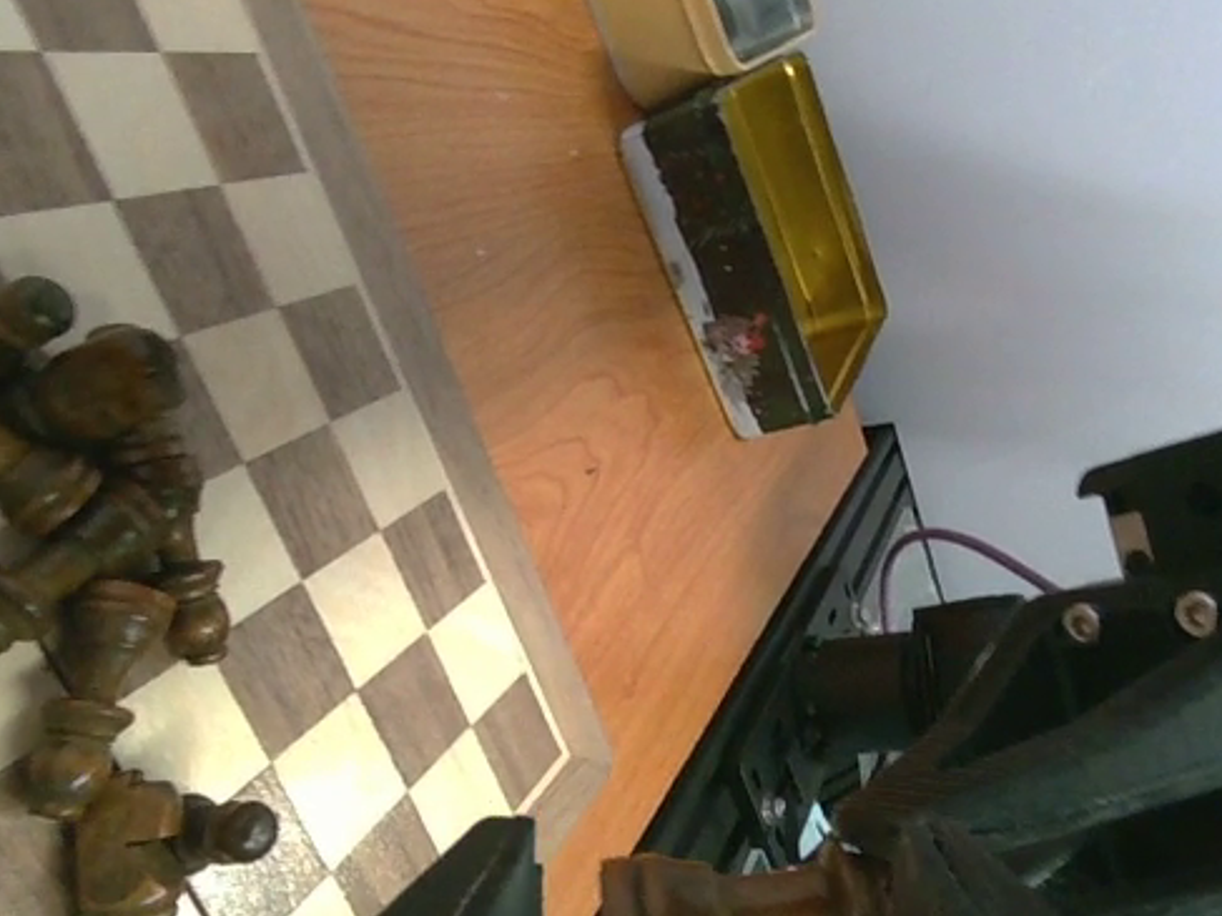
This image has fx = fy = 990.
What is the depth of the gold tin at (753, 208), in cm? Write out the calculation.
Real size ≈ 17.4 cm
Opposite edges: (705, 87), (835, 411)
Size in pixels = √((835 - 705)² + (411 - 87)²) = 349 px
Distance = focal length × real size / size in pixels = 990 × 17.4 / 349 = 49.4 cm
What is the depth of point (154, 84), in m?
0.220
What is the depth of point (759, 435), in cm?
52.5
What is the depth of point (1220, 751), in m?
0.118
